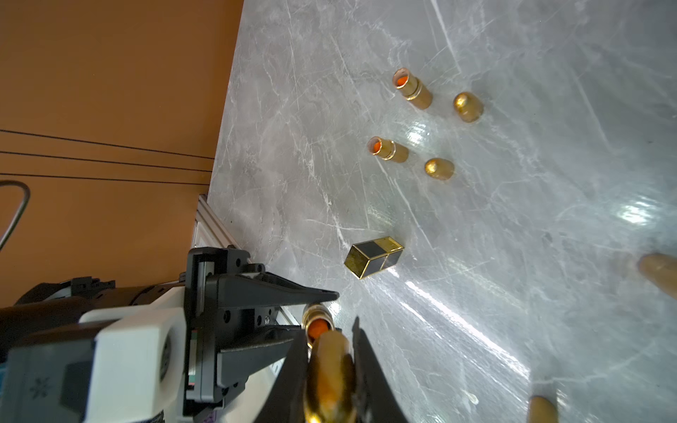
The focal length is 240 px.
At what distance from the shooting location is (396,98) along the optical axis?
0.898 feet

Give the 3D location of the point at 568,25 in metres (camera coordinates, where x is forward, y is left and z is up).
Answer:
(0.181, -0.182, 0.129)

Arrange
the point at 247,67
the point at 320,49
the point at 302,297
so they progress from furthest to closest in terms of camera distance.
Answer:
the point at 247,67 → the point at 320,49 → the point at 302,297

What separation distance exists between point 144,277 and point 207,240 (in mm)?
214

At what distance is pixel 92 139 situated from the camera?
46.4cm

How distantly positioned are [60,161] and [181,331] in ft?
1.858

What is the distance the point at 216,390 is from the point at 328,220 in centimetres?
22.8

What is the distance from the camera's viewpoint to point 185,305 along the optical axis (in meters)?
0.160

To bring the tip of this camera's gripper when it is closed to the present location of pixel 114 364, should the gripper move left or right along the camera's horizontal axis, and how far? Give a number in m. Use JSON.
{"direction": "left", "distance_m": 0.076}

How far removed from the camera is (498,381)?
21.2 cm

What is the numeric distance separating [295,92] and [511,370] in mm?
419

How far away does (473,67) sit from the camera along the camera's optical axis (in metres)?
0.223

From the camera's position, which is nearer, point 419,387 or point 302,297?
point 302,297

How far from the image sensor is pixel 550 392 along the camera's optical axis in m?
0.190

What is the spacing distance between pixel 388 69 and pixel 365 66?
1.34 inches

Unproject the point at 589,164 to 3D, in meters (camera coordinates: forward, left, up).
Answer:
(0.175, -0.191, 0.029)

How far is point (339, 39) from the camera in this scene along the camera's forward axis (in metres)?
0.328

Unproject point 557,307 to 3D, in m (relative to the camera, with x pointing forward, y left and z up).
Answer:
(0.186, -0.179, -0.074)

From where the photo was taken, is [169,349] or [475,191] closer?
[169,349]

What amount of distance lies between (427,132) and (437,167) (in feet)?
0.191

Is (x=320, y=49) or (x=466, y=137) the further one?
(x=320, y=49)

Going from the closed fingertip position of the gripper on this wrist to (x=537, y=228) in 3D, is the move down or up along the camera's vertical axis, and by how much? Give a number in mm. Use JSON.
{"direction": "up", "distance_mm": 34}

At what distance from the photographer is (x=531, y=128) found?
0.196 metres

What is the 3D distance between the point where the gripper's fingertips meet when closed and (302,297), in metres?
0.073

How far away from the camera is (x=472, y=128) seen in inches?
8.81

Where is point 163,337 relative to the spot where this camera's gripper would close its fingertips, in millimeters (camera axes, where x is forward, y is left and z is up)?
(0, 68, 2)

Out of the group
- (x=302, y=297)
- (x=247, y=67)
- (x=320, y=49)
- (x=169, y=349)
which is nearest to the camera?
(x=169, y=349)
